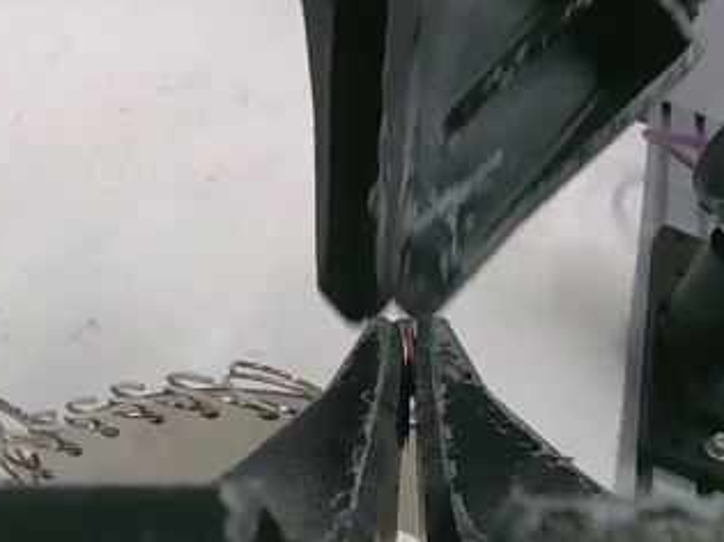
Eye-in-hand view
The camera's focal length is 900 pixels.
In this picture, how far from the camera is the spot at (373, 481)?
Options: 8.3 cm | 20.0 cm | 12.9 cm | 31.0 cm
8.3 cm
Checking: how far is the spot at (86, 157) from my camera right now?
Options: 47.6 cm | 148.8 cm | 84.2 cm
47.6 cm
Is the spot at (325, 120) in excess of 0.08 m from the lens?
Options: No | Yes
Yes
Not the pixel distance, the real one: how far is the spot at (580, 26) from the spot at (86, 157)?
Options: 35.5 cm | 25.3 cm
35.5 cm
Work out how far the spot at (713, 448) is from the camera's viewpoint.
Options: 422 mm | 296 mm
422 mm
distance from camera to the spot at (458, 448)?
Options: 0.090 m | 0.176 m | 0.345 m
0.090 m
